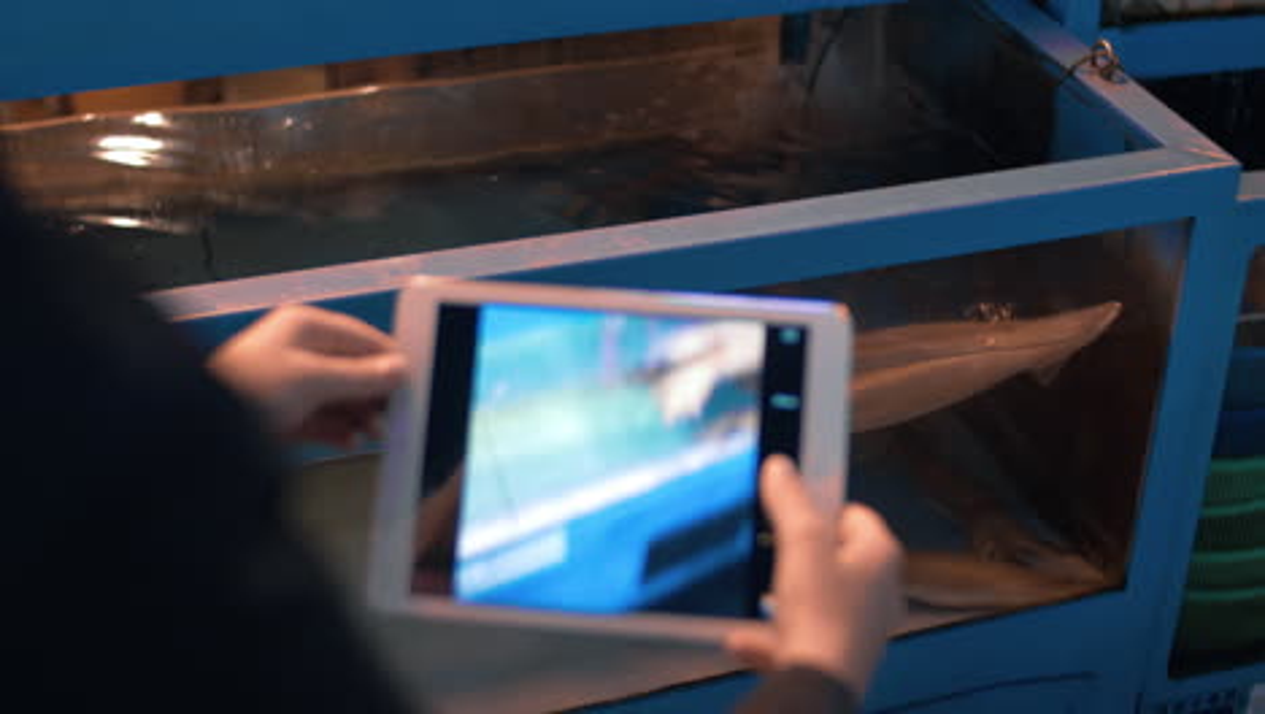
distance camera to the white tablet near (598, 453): 111.3 centimetres
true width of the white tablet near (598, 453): 25.7 centimetres
